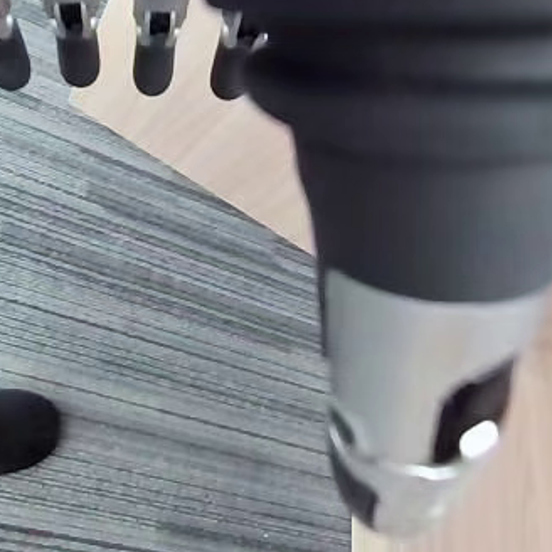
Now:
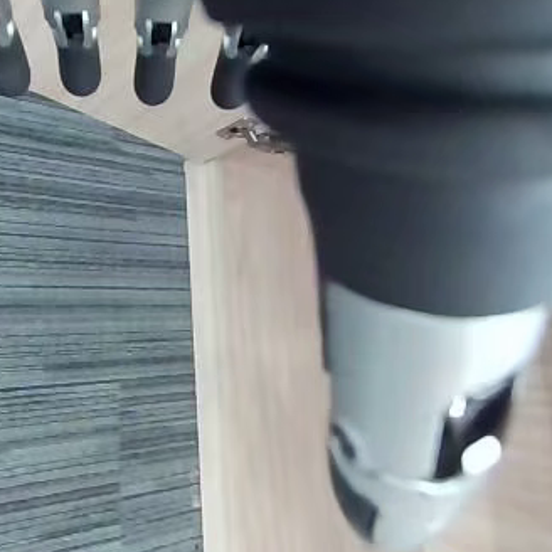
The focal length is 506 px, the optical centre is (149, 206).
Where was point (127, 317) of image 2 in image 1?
[267, 479]
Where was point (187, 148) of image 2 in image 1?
hidden
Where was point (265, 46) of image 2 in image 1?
on the gripper
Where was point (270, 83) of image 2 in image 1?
on the gripper
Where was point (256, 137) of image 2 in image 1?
hidden
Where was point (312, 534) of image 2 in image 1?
out of view
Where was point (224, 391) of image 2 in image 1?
out of view
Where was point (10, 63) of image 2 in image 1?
on the gripper
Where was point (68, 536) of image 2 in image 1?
out of view
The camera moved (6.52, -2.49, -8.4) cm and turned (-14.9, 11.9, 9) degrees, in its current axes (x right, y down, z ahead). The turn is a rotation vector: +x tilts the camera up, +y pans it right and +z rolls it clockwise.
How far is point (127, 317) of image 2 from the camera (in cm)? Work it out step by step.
Same point in image 1: (267, 479)
Lens distortion: small
Without the rotation = (267, 479) rotated by (14.9, -11.9, -9) degrees = (181, 311)
Parallax in x = 181 - 127 = 54 px
Pixels from centre = 181 - 149 = 32 px
Depth = (focal length · move right - pixels from centre · move ahead) / parallax = (506 · 6.52 - 32 · (-8.4)) / 54 = (3299.12 - (-268.8)) / 54 = 3567.92 / 54 = 66.1 cm
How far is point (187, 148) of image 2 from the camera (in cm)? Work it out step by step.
Same point in image 1: hidden, so can't triangulate
Depth by eye ≈ 70.1 cm
